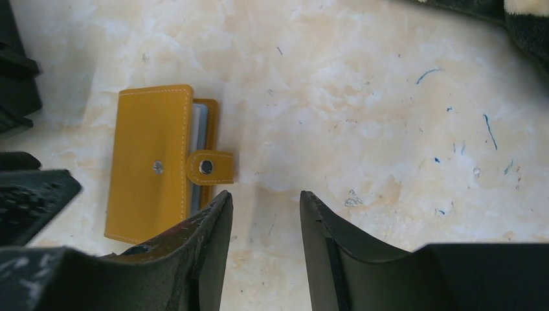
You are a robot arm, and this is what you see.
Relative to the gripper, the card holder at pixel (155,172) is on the left.
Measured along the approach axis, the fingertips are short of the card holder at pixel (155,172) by 26 mm.
